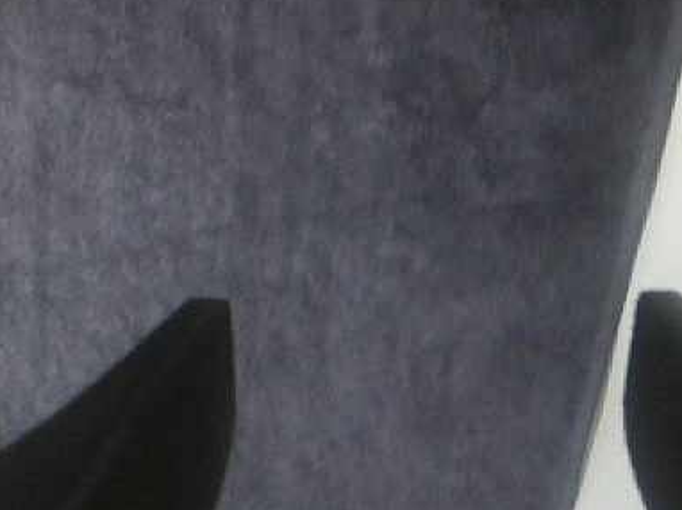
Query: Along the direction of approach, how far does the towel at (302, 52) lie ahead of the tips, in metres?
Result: approximately 0.163 m
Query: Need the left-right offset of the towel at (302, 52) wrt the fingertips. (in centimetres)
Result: 3.4 cm left
